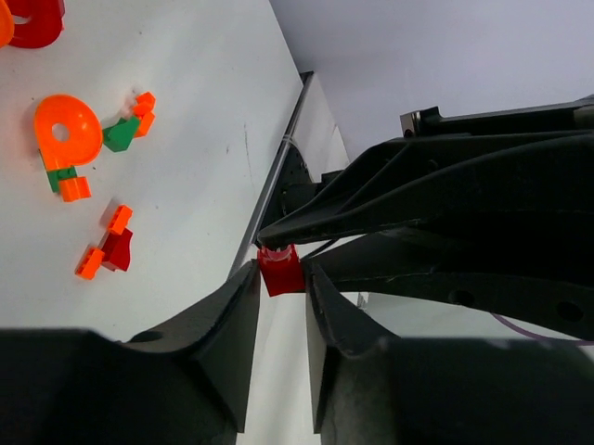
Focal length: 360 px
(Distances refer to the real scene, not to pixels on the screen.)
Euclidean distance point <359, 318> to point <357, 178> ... 3.8 in
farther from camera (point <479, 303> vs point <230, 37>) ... point <230, 37>
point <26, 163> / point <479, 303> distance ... 11.2 in
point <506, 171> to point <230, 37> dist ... 17.4 in
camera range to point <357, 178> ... 6.8 in
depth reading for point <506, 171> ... 4.3 in
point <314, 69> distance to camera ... 26.9 in
